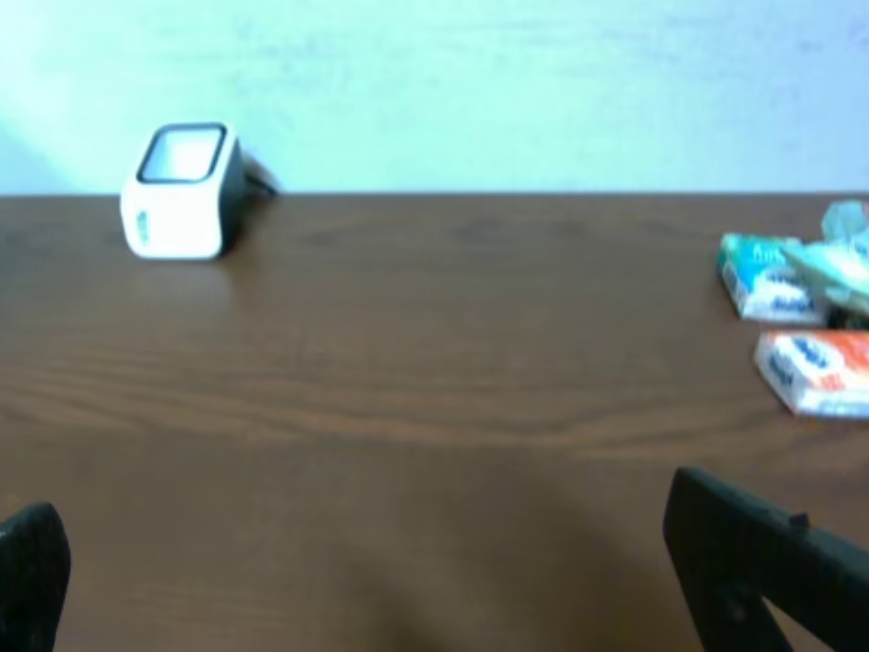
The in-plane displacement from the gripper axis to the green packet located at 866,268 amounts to 0.30 metres to the right and 0.04 metres down.
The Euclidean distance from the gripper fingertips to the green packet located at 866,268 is 0.39 metres.
